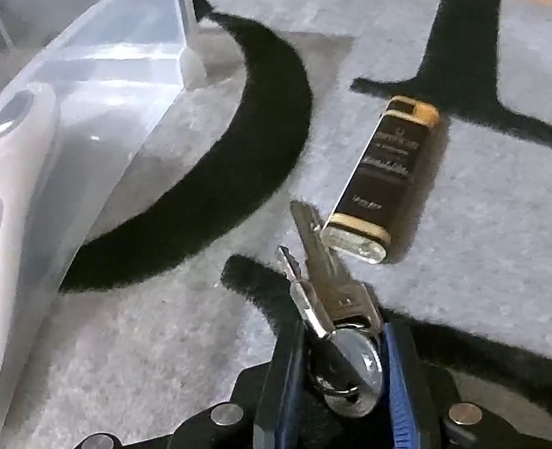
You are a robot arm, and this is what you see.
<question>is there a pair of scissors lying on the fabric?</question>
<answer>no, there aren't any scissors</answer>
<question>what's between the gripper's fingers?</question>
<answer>a set of metal keys on a ring</answer>
<question>Is the gap between the camera and the grey mat near (x=489, y=257) smaller than 20cm?</question>
<answer>yes</answer>
<question>Which is further into the scene, the surface at (x=351, y=145) or the surface at (x=453, y=252)?</question>
<answer>surface at (x=351, y=145)</answer>
<question>The surface at (x=127, y=134) — depth, in centimeters? Just the number.</question>
<answer>20.0</answer>
<question>Range to the surface at (x=11, y=296), in centimeters? Just the number.</question>
<answer>13.8</answer>
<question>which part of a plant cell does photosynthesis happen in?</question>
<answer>the chloroplasts</answer>
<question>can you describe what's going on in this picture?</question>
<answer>a gripper is reaching down to a grey fabric surface with big black shapes on it, where there's a bunch of keys on a ring. a small black and gold object that looks like a battery or lighter lies nearby. part of a clear plastic container with something white is at the left edge.</answer>
